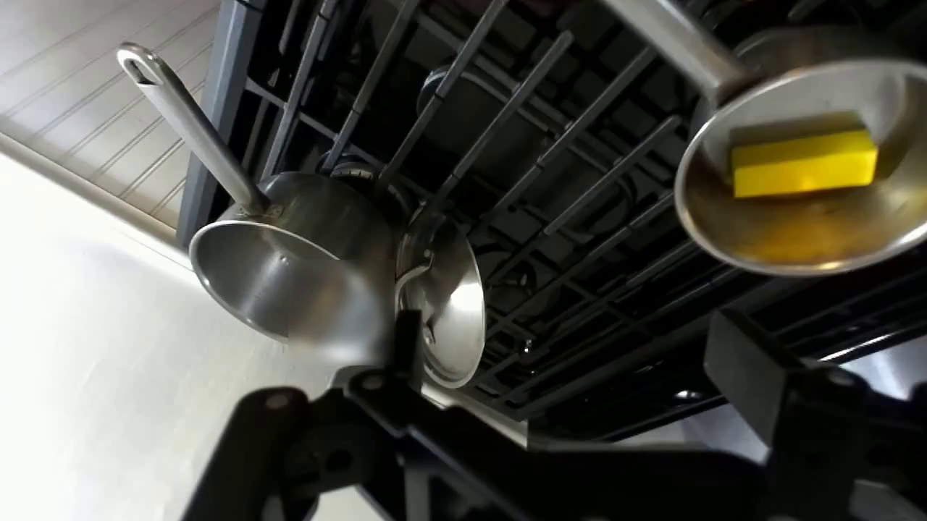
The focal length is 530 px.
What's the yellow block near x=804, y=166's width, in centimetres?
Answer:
3.8 centimetres
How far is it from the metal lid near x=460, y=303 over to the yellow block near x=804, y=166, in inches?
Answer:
11.6 inches
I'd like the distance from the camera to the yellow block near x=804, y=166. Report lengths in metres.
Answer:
0.353 metres
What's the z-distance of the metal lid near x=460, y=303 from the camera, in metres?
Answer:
0.504 metres
